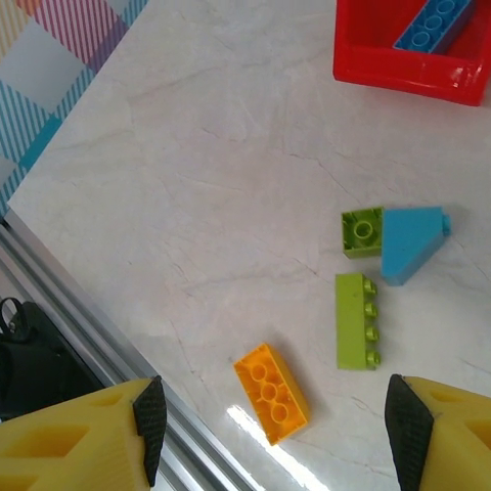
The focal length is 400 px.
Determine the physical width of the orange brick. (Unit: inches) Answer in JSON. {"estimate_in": 1.4}
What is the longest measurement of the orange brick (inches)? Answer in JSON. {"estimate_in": 2.5}
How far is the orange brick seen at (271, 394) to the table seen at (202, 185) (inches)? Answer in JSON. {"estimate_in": 8.3}
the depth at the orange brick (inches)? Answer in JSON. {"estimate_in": 11.4}
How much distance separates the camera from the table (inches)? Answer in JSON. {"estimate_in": 15.7}
